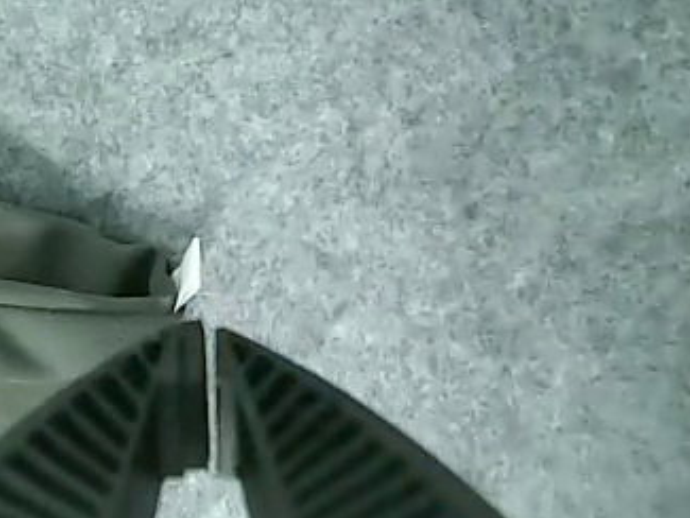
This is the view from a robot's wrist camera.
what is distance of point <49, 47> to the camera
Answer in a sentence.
That's 21.5 cm.
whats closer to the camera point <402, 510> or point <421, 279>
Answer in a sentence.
The closer one is point <402, 510>.
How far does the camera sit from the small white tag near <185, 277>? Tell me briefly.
Roughly 23.2 cm.
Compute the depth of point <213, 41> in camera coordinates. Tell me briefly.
Somewhere near 21.6 cm.
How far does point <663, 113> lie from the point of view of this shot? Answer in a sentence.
I'd say 22.4 cm.
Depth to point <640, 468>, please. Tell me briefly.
Approximately 25.0 cm.
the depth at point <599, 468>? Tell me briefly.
Roughly 25.0 cm from the viewpoint.
